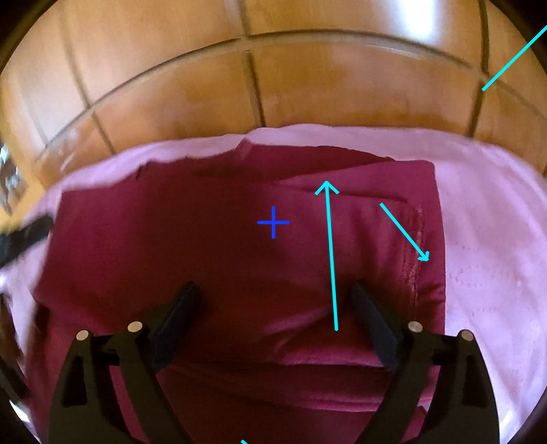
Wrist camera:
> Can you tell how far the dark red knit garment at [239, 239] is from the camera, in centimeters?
about 13.1 cm
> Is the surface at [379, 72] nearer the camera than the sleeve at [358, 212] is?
no
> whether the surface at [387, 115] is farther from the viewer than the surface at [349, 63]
yes
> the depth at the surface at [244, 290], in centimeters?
about 11.4 cm
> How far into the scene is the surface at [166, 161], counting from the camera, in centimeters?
about 25.8 cm
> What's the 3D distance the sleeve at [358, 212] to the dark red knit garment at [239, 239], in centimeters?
about 7.5 cm
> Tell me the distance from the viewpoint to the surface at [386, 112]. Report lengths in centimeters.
about 25.9 cm
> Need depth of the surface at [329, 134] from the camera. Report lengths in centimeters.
about 24.0 cm
